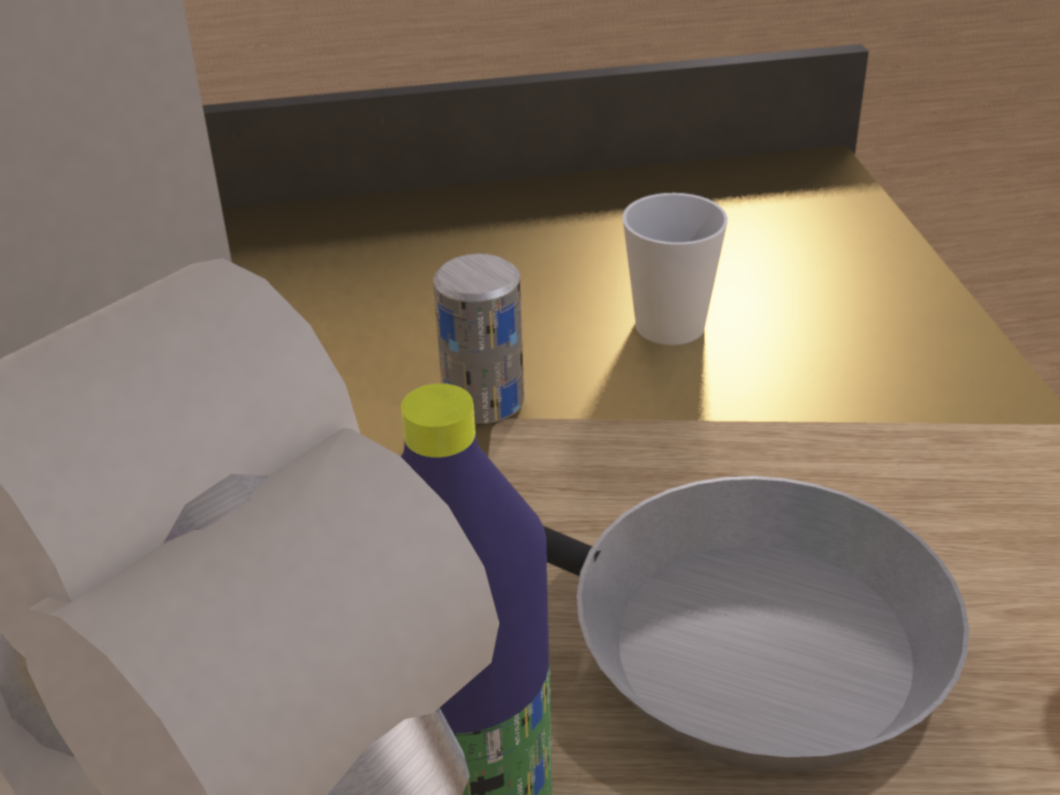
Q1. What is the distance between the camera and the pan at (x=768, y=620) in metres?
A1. 0.858 m.

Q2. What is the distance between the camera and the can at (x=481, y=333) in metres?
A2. 0.985 m.

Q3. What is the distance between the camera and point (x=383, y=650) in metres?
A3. 0.391 m.

